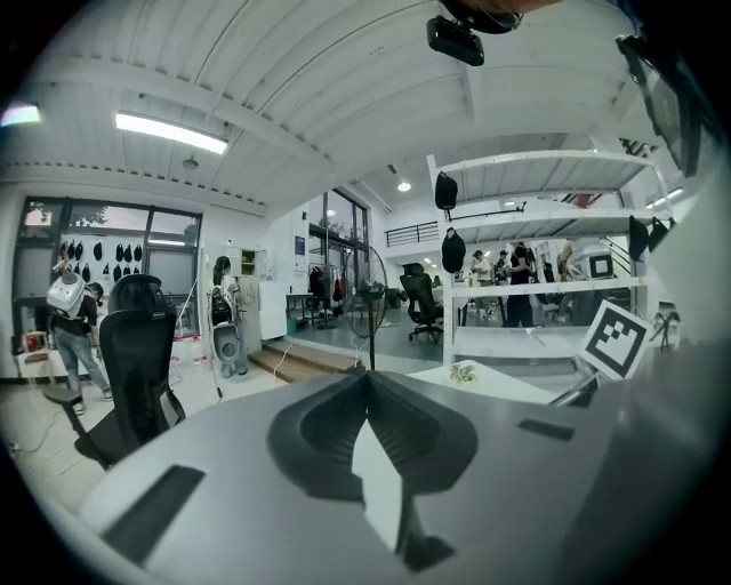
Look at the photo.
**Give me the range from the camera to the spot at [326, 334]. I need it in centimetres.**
Looks like 300.4 centimetres.

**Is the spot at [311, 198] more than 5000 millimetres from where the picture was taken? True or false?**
False.

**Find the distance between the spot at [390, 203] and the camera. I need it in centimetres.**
Around 743.4 centimetres.

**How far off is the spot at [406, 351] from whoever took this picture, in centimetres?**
Somewhere near 194.9 centimetres.

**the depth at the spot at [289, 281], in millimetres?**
I'd say 3587 millimetres.

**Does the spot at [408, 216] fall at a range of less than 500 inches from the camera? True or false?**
True.

